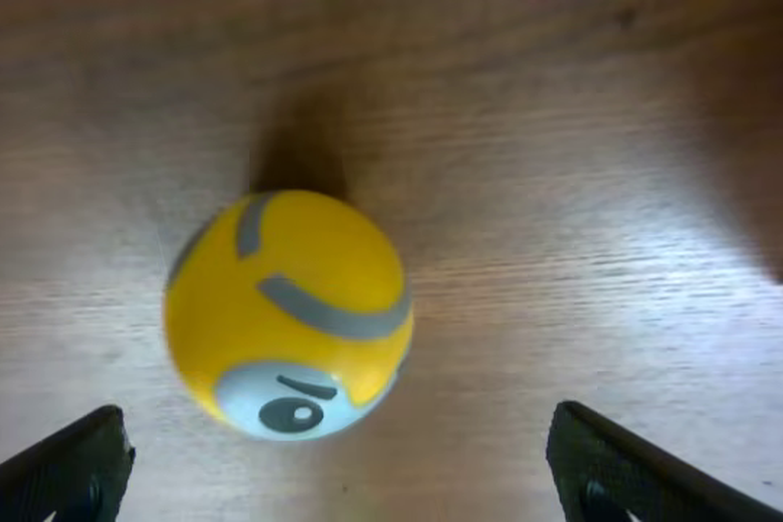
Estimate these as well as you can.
how much do we translate the arm in the plane normal to the approach direction to target the yellow toy at pixel (289, 305)
Use m. Count left and down as positive.
0.009, -0.026

How far is the yellow toy at pixel (289, 305) beyond where the jaws currently end, along the gripper axis? Use m.
0.006

